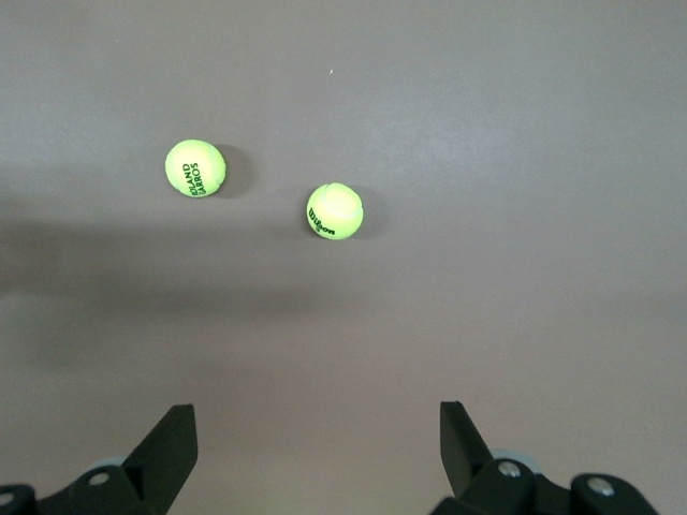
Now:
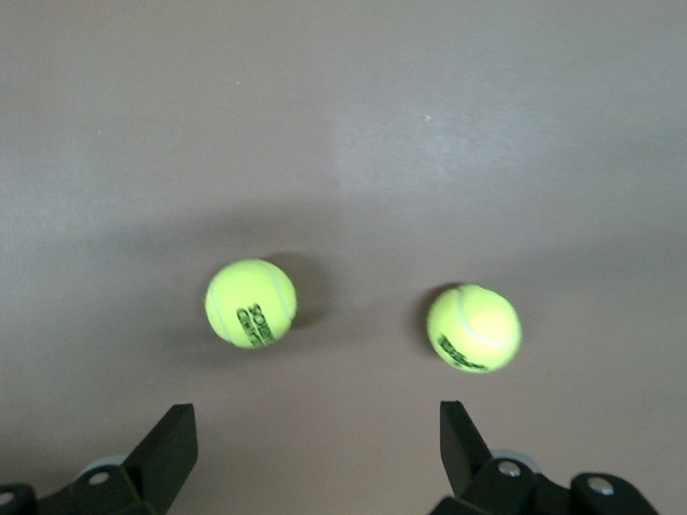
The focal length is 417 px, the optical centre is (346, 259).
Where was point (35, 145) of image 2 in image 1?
[73, 42]
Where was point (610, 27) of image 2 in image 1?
[457, 34]
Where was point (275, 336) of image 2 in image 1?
[205, 189]
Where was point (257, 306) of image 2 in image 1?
[196, 164]
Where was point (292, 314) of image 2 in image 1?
[220, 180]
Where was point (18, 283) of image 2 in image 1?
[45, 134]
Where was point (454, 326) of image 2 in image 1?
[317, 201]
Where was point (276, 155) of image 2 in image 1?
[230, 78]
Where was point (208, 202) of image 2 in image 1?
[181, 101]
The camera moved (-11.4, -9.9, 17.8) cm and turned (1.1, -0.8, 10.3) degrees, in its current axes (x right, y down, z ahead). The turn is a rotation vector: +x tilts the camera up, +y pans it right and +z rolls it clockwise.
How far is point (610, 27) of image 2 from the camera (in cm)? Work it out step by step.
Match in image 1: (457, 34)
Lens distortion: small
Without the rotation = (457, 34) rotated by (-1.1, 0.8, -10.3) degrees = (421, 27)
Parallax in x = 421 − 610 = -189 px
Pixels from centre = 421 − 346 = 75 px
Depth = (focal length × move right − pixels from centre × move ahead) / parallax = (417 × (-11.4) − 75 × 17.8) / (-189) = (-4753.8 − 1335) / (-189) = -6088.8 / (-189) = 32.2 cm
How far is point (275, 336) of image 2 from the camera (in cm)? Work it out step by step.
Match in image 1: (205, 189)
Lens distortion: small
Without the rotation = (205, 189) rotated by (-1.1, 0.8, -10.3) degrees = (202, 223)
Parallax in y = 223 − 336 = -113 px
Pixels from centre = 223 − 259 = -36 px
Depth = (focal length × move down − pixels from centre × move ahead) / parallax = (417 × (-9.9) − (-36) × 17.8) / (-113) = (-4128.3 − (-640.8)) / (-113) = -3487.5 / (-113) = 30.9 cm
